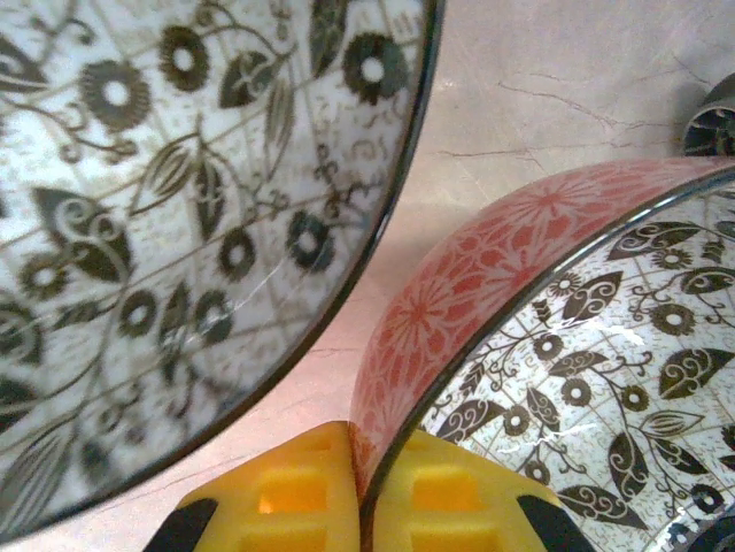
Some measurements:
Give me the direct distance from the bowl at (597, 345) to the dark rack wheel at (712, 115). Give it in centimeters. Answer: 6.8 centimeters
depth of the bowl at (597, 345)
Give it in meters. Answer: 0.132 meters
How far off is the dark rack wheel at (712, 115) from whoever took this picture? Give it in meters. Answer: 0.117 meters
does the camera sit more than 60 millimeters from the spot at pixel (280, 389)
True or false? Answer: true
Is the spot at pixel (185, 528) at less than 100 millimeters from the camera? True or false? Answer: true
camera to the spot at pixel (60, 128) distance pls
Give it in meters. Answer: 0.073 meters
